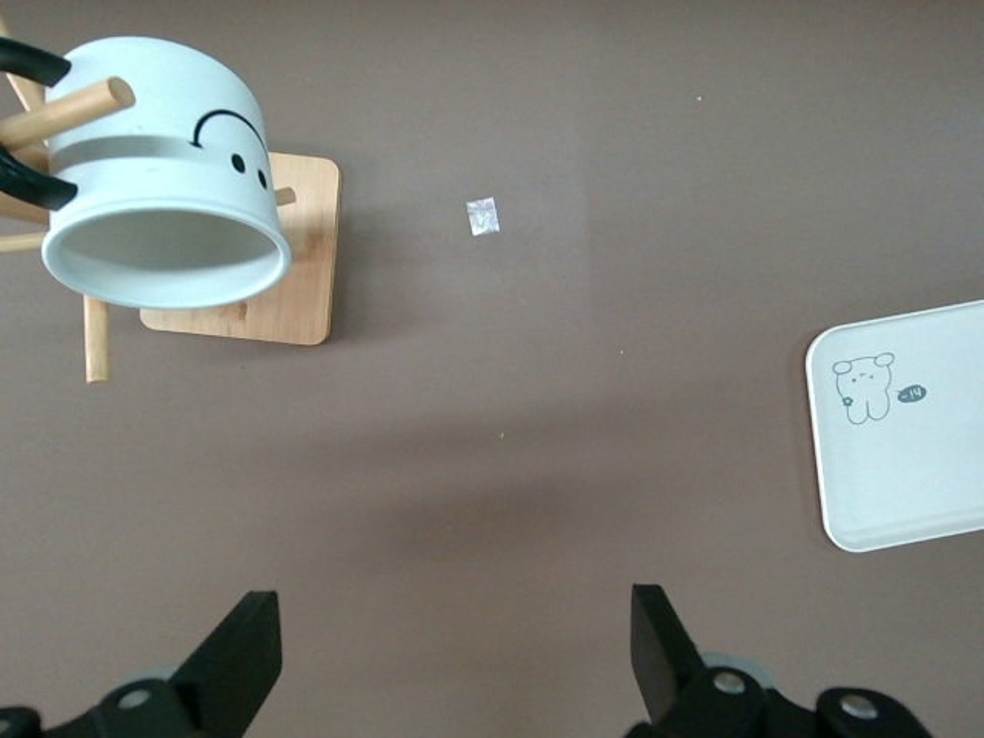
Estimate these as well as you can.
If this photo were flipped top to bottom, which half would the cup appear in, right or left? Left.
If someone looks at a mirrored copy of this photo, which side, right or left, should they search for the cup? Right.
